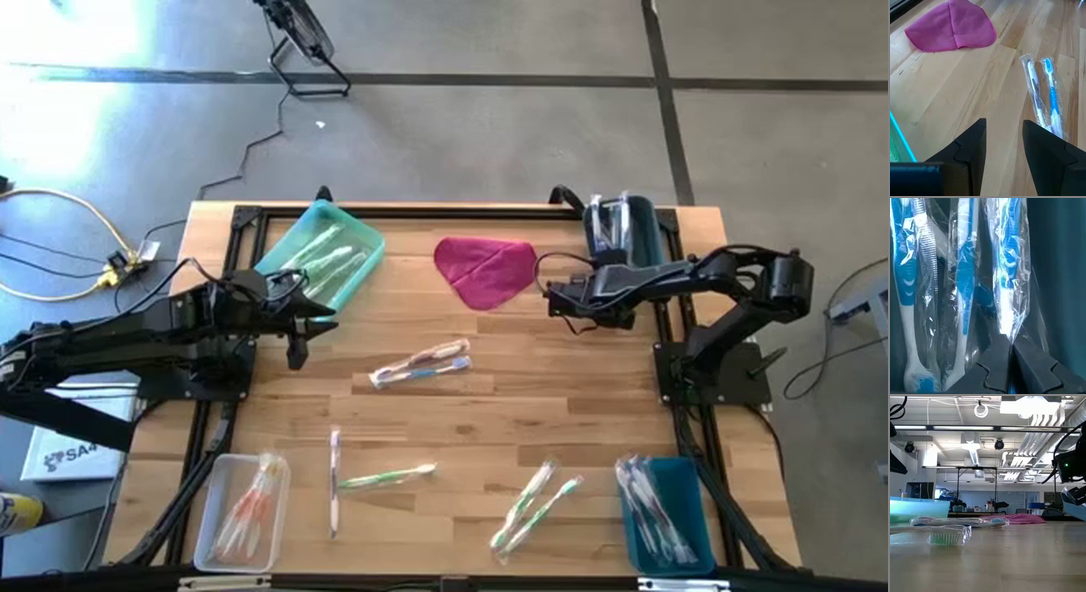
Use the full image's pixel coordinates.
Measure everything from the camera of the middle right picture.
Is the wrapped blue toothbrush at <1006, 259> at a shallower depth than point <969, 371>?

no

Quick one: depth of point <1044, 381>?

I'd estimate 6.2 cm.

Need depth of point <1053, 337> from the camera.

About 17.8 cm.

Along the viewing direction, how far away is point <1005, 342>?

9.2 cm or so.

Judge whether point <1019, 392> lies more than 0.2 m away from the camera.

no

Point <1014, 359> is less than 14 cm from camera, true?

yes

